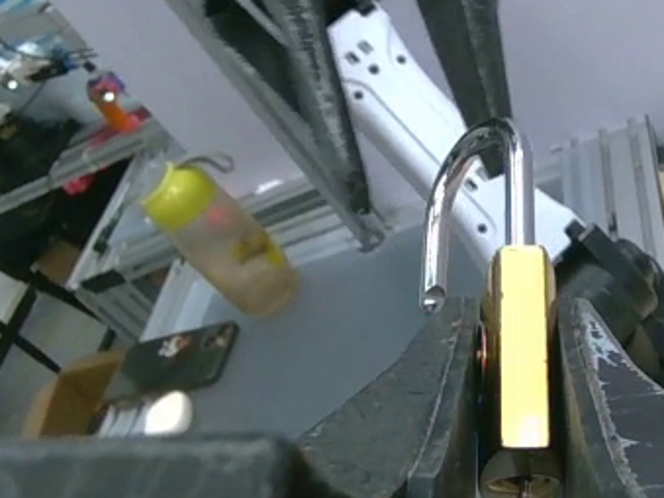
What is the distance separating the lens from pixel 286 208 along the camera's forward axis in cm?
102.3

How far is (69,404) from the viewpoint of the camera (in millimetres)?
1650

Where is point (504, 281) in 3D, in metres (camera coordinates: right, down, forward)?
(0.025, 0.005, 0.124)

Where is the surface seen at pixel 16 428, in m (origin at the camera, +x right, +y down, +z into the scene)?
(-0.867, 0.500, 2.737)

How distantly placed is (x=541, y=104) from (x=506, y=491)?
2.319 feet

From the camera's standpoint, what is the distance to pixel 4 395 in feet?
9.578

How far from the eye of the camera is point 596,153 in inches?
30.55

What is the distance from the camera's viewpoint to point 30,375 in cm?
291.6

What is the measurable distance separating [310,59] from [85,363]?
160.0 cm

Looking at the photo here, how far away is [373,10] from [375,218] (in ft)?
1.263

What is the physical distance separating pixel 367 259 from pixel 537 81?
0.815ft

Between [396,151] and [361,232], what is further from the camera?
[361,232]

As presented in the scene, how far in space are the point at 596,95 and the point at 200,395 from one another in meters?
0.474

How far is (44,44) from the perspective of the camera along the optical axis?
4.902 ft

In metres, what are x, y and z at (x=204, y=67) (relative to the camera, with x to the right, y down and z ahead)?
(-0.135, -0.200, 0.976)

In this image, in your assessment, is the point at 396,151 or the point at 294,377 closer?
the point at 396,151

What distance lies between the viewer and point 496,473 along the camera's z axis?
0.115 meters

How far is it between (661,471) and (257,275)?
32.21 inches

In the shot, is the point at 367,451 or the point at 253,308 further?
the point at 253,308

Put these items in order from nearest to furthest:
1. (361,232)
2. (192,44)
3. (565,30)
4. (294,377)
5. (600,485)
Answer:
(600,485) < (565,30) < (294,377) < (361,232) < (192,44)

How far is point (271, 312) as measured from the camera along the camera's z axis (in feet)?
2.960

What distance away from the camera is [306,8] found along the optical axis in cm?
17.4

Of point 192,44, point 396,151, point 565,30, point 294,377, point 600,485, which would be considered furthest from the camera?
point 192,44
